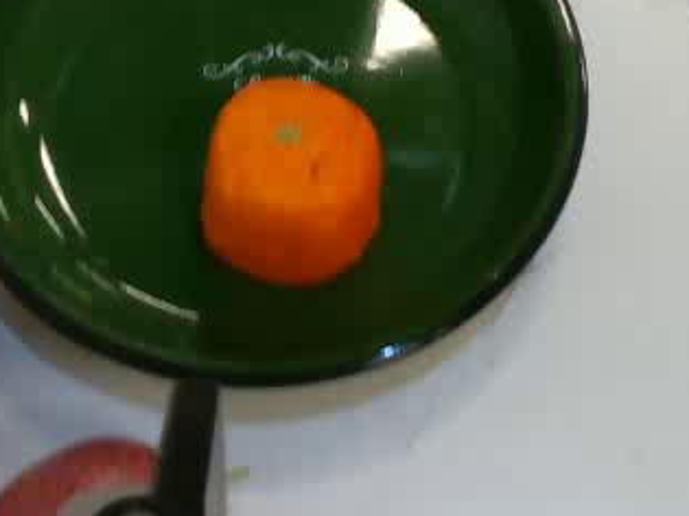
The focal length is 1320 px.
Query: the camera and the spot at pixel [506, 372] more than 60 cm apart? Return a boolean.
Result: false
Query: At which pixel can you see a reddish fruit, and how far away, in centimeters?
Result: [66, 486], 37.2 cm
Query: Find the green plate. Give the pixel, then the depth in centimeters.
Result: [71, 97], 48.0 cm
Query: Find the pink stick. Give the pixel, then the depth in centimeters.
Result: I don't see any pink stick in this image.
